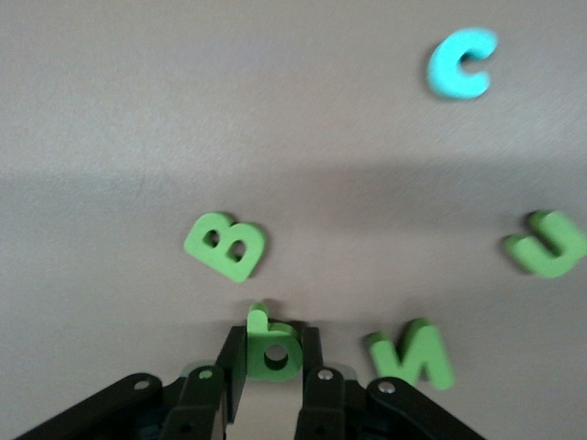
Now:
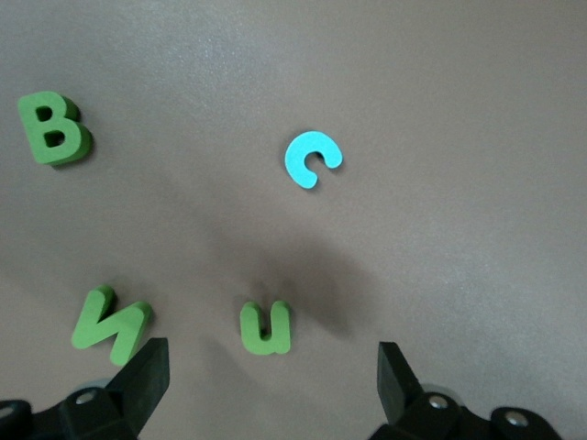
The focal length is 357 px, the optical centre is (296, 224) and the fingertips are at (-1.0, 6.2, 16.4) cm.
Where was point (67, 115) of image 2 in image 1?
[229, 224]
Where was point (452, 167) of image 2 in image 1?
out of view
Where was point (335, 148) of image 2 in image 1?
[481, 34]
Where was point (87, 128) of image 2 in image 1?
[253, 221]
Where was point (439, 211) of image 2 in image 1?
out of view
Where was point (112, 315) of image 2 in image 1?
[408, 351]
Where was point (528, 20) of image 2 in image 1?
out of view
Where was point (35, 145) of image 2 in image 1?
[226, 269]
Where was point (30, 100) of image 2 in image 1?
[194, 236]
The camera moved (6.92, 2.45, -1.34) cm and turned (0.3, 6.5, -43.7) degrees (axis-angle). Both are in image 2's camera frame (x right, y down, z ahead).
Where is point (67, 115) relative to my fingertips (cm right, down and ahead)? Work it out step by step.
In image 1: (229, 224)
Lens distortion: small
Corrected for the turn = (229, 224) rotated by (-0.3, -6.5, 43.7) degrees = (208, 163)
Disparity in x = 208 - 67 = 141 px
Pixels from centre = 208 - 296 = -88 px
Depth = (focal length × move right - pixels from centre × move ahead) / disparity = (357 × 6.92 - (-88) × (-1.34)) / 141 = (2470.44 - 117.92) / 141 = 2352.52 / 141 = 16.7 cm
Right of the camera ≈ -10.9 cm
Down from the camera ≈ -5.2 cm
From the fingertips = (right, down, depth) - fingertips = (-10.9, -5.2, 16.7) - (-1.0, 6.2, 16.4) = (-9.9, -11.4, 0.3) cm
Would the fingertips close on that exact spot? no
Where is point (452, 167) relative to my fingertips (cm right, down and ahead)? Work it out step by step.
In image 1: out of view, so can't triangulate
Depth by eye ≈ 16.5 cm
Right of the camera = (x - centre x) × depth / focal length = (452 - 296) × 16.5 / 357 = 7.2 cm
Down from the camera = (y - centre y) × depth / focal length = (167 - 224) × 16.5 / 357 = -2.6 cm
From the fingertips = (right, down, depth) - fingertips = (7.2, -2.6, 16.5) - (-1.0, 6.2, 16.4) = (8.2, -8.8, 0.1) cm
Would the fingertips close on that exact spot? no
